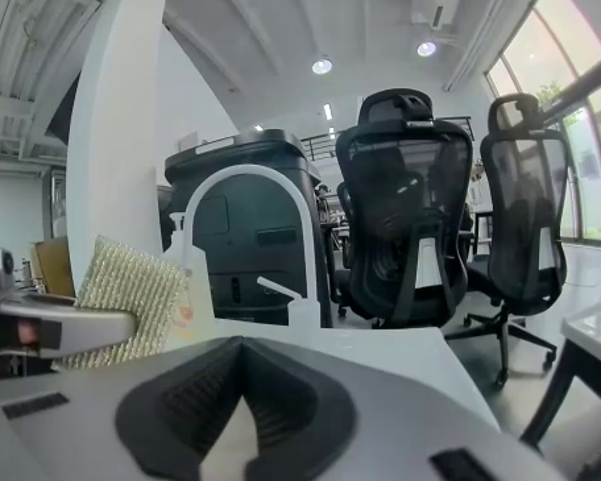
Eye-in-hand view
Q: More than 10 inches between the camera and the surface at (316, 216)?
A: Yes.
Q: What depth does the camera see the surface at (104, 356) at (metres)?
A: The surface at (104, 356) sits about 0.091 metres away.
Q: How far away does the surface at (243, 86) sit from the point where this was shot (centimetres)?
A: Close to 429.9 centimetres.
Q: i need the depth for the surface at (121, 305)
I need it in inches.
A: Depth: 4.6 inches.
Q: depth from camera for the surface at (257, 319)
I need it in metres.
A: It's about 0.597 metres away.
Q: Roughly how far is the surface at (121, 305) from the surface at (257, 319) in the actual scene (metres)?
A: The distance is about 0.519 metres.
